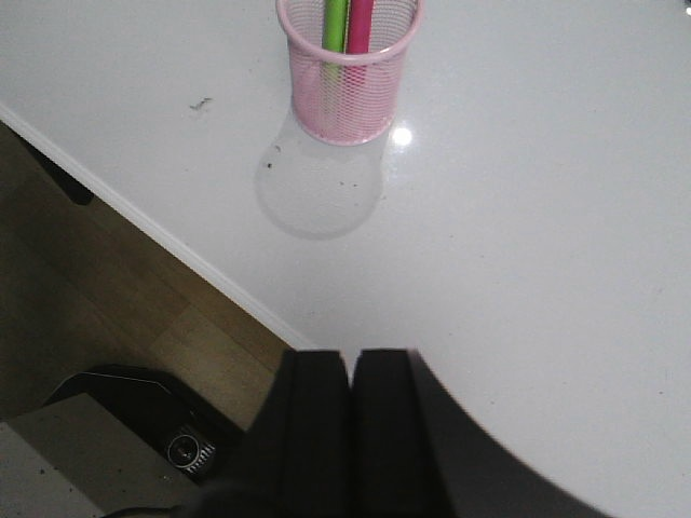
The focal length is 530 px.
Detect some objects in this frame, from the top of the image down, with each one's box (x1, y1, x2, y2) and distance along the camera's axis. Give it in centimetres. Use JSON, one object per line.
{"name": "pink mesh pen holder", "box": [276, 0, 423, 146], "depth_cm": 34.8}
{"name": "pink pen", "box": [347, 0, 375, 54], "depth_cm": 34.3}

